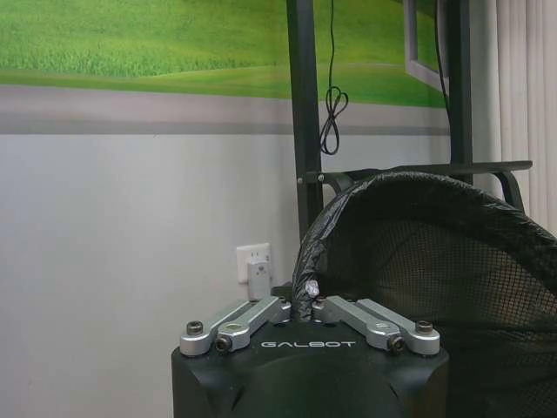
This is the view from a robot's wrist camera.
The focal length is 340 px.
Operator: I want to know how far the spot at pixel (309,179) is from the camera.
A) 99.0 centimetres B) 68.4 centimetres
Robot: B
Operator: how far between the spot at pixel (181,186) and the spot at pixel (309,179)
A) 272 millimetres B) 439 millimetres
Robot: A
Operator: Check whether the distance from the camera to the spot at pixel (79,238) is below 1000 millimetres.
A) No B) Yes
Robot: B
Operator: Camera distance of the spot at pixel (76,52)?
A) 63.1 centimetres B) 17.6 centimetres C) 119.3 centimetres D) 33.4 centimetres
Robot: A
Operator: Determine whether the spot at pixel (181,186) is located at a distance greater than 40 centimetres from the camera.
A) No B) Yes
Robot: B
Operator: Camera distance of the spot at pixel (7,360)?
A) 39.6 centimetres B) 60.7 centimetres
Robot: B
